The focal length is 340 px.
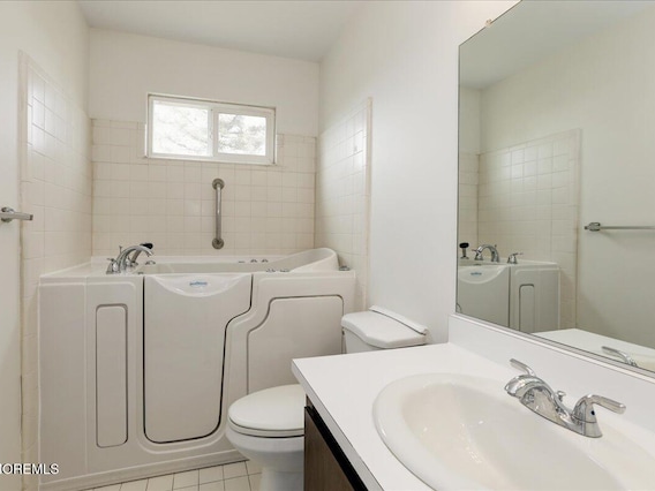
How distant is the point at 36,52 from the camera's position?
1525 mm

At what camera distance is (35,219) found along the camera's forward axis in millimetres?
1506

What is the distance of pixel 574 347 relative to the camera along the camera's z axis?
86 centimetres

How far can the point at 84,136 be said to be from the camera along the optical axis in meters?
2.24

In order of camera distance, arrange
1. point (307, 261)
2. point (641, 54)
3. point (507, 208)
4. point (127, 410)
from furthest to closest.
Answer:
point (307, 261), point (127, 410), point (507, 208), point (641, 54)

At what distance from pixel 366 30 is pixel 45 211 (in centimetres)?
200

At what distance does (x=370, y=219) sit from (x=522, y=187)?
95 centimetres

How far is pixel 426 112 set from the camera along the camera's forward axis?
1462 millimetres

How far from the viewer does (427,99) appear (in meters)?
1.46

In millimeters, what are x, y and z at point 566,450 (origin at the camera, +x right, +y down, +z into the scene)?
(438, 376, 646)

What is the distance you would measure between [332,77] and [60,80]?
174 cm

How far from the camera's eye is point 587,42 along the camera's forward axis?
87 cm

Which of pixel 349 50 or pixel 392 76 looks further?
pixel 349 50

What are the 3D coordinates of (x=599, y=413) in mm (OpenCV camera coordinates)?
(574, 356, 750)

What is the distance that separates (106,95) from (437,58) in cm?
232

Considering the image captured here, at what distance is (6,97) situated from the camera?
4.25ft

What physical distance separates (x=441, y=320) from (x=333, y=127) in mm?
1678

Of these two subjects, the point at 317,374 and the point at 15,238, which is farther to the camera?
the point at 15,238

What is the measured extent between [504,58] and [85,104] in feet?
8.51

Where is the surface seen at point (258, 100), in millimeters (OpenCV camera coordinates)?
(-567, -1186, 2774)

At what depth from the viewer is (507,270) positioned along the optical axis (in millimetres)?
1110

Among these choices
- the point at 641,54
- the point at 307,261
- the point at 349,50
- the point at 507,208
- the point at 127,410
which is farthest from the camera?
the point at 307,261

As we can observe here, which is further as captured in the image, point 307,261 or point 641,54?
point 307,261
